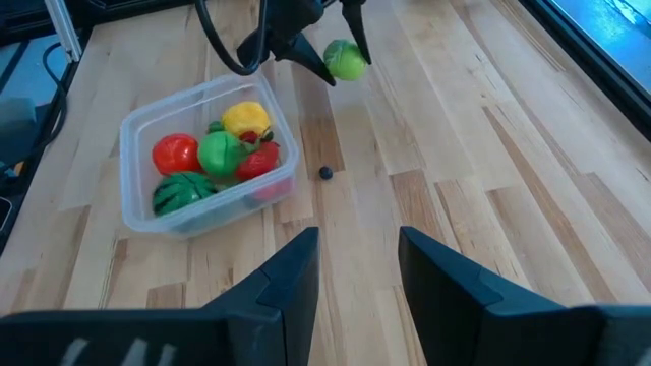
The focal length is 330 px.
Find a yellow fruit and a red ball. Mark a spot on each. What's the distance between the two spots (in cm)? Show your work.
Yellow fruit: pixel (245, 117), depth ≈ 39.0 cm
Red ball: pixel (175, 158), depth ≈ 36.3 cm
Offset across the image ≈ 8.7 cm
Depth offset = 39.0 - 36.3 = 2.7 cm
Straight-line distance = √(offset across the image² + depth offset²) = √(8.7² + 2.7²) = 9.1 cm
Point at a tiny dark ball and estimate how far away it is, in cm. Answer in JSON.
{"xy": [323, 172], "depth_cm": 37.9}
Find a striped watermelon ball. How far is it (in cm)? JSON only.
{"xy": [186, 187], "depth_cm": 32.1}
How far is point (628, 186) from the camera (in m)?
0.335
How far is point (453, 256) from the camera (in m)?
0.082
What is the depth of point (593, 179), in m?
0.344
